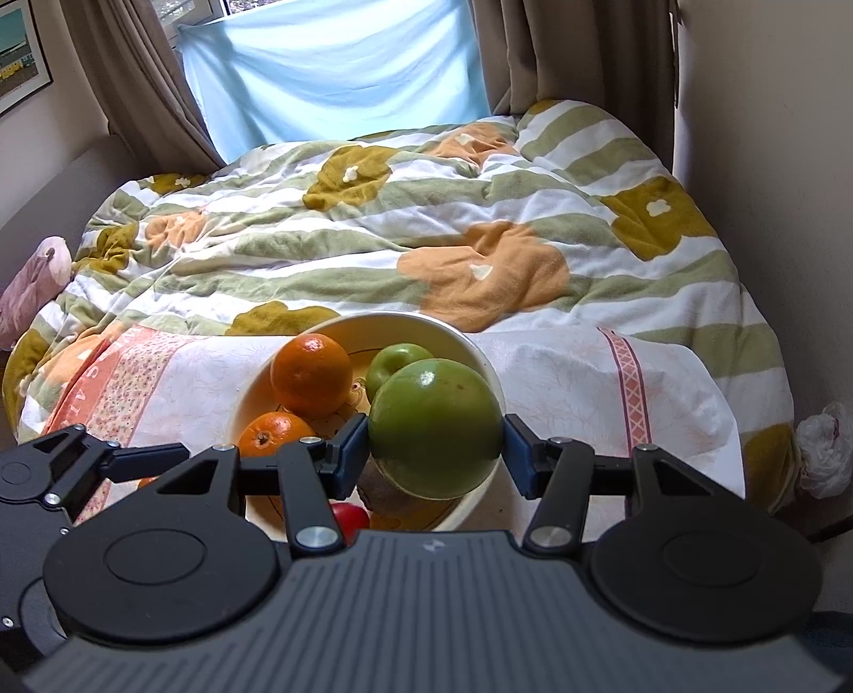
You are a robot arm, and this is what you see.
Question: Ignore everything else; how wide is the green apple at 433,422 (inches)?
Answer: 1.7 in.

Question: Which one is farther, camera-wise: the green apple at 433,422 or the red tomato at 353,518?
Answer: The red tomato.

Question: Length of the straight line joining the red tomato at 353,518 and the green apple at 433,422 (inches)?
Answer: 5.3 in.

